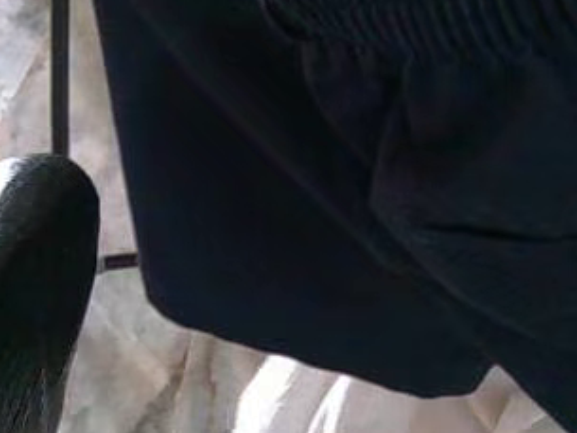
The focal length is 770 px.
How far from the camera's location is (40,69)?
101.8 centimetres

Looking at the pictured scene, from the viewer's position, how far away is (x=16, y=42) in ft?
3.40

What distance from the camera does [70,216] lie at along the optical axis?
9.1cm

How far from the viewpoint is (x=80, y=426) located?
769 millimetres

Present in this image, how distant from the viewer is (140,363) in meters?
0.82

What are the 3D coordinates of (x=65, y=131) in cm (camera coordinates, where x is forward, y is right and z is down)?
(74.4, -21.7, -8.3)

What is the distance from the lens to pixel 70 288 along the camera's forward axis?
9.1 centimetres

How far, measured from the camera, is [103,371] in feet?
2.65

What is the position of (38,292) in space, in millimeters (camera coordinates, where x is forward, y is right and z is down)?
(80, -26, 8)

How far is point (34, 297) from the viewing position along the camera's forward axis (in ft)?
0.26

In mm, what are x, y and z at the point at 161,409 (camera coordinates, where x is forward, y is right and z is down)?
(801, -129, 196)

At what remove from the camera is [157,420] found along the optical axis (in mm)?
794
